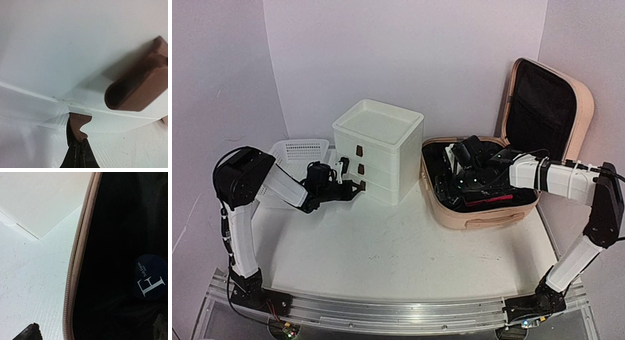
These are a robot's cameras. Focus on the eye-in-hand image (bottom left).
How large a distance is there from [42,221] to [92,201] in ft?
0.33

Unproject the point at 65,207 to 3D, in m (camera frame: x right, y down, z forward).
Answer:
(-0.031, -0.079, 0.246)

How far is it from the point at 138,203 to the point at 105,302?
16.9 centimetres

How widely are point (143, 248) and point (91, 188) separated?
122 mm

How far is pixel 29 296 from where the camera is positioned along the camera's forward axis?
26.0cm

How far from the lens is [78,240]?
15.5 centimetres

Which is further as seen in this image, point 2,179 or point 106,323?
point 106,323

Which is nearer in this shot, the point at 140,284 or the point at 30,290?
the point at 140,284

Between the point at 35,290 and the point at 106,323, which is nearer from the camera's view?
the point at 106,323

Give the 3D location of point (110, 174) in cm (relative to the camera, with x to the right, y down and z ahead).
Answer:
(3.4, -10.9, 18.9)

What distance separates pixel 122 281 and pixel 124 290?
1.4 centimetres

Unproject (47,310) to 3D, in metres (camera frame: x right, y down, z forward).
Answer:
(-0.062, 0.091, 0.250)

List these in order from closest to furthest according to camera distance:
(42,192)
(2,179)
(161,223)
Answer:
(2,179), (42,192), (161,223)

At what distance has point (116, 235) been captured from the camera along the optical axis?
0.22m

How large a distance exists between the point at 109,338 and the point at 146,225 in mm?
182

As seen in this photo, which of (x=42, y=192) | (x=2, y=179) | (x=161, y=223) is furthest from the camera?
(x=161, y=223)

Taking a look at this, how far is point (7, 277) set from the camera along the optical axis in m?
0.27

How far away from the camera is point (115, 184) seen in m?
0.21

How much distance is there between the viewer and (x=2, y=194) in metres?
0.14

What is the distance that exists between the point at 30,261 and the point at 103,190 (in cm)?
17.6

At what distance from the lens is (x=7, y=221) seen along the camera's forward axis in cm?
17.6

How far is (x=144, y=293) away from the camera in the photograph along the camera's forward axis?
192mm

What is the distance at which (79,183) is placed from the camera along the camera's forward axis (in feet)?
0.73
